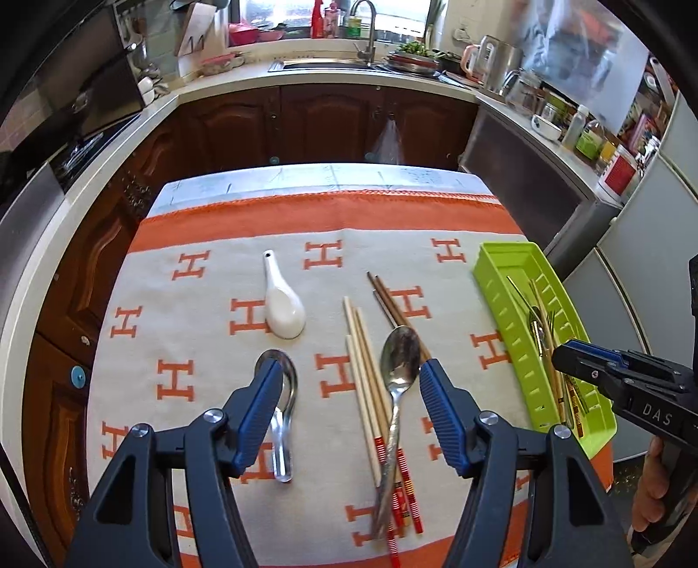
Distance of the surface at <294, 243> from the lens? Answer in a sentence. The distance from the camera to the surface at <294, 243> is 0.335 metres.
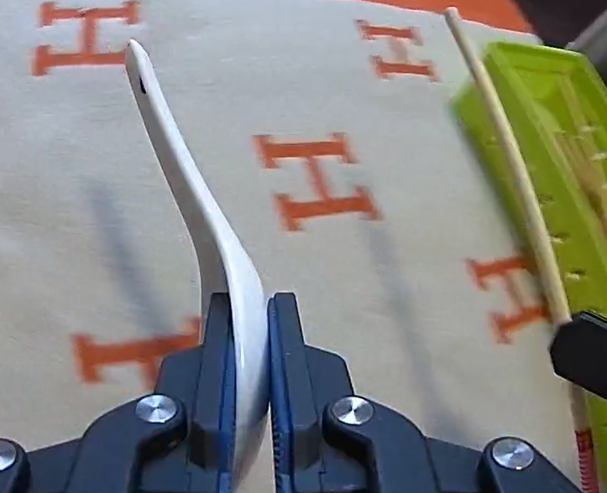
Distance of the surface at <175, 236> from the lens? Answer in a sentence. The distance from the camera to the surface at <175, 236> is 0.179 metres.
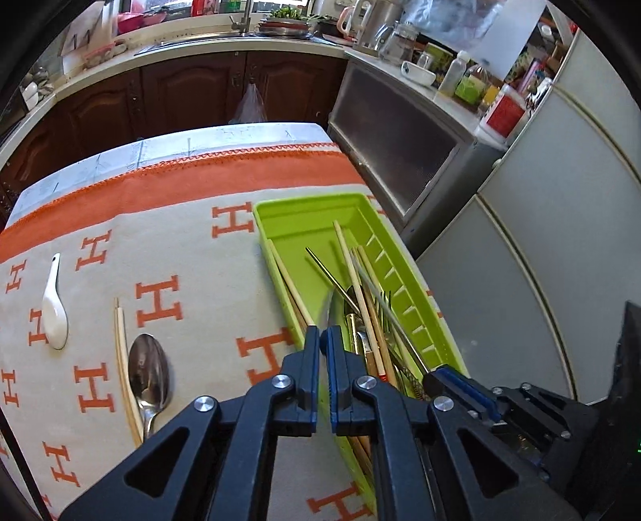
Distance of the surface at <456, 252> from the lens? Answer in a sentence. The distance from the camera to the surface at <456, 252> is 0.543 metres.
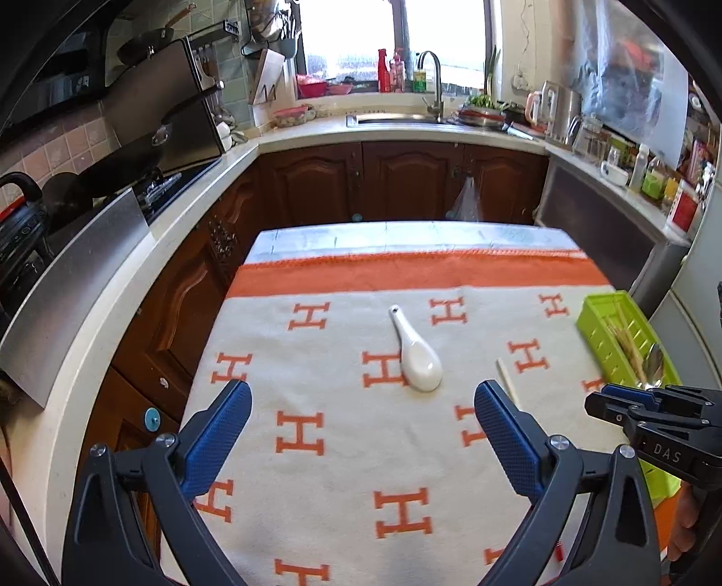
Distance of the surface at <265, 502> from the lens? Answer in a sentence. The distance from the camera to the surface at <265, 502> is 0.190 metres.
